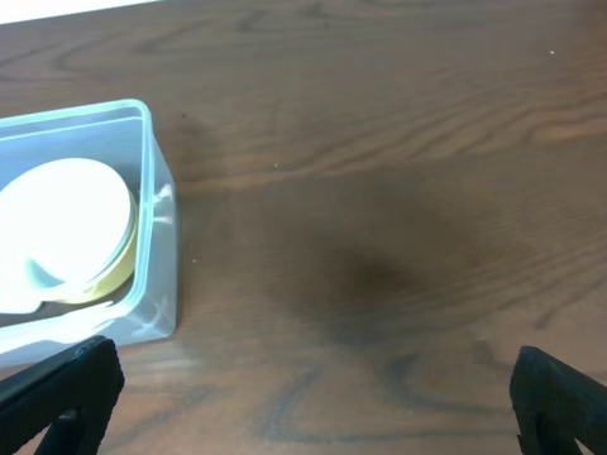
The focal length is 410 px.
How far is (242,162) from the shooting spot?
41.8 cm

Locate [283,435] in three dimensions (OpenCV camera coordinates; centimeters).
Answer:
(-1.4, 14.9, 29.3)

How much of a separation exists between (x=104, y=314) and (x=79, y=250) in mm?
79

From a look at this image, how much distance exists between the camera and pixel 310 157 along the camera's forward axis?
415 millimetres

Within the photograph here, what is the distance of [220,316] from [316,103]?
0.25 meters

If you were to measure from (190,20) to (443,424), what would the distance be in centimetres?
54.1

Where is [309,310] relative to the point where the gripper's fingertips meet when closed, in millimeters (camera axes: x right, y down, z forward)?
(4, 33, 242)

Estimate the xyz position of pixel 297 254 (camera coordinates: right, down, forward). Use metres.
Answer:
(-0.005, 0.024, 0.363)

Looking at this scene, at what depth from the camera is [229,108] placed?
457 mm

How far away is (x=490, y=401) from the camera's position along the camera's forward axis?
29.3 centimetres

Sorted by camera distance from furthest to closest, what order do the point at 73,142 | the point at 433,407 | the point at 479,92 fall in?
the point at 479,92, the point at 73,142, the point at 433,407

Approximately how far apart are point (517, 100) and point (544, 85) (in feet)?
0.13

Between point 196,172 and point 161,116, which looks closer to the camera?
point 196,172

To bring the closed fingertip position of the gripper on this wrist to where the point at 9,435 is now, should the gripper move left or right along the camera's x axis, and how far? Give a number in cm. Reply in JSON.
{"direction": "left", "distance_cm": 4.7}

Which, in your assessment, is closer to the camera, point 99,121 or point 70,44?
point 99,121

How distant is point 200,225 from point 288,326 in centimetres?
12.9

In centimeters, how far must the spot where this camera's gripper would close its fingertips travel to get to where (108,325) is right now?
21.7

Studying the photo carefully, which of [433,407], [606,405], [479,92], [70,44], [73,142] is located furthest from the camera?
[70,44]

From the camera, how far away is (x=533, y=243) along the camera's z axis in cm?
35.0

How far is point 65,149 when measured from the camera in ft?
1.17

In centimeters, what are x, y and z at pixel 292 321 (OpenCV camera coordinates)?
(-0.8, 7.6, 33.3)

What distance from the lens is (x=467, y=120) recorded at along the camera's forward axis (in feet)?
1.39

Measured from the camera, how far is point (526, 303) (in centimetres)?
32.5

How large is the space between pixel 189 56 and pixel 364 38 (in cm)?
21.7

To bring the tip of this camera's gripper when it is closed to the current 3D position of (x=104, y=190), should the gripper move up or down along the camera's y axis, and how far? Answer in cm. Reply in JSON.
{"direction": "up", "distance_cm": 6.4}

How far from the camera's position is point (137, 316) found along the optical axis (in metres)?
0.27

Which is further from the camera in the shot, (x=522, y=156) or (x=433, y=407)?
(x=522, y=156)
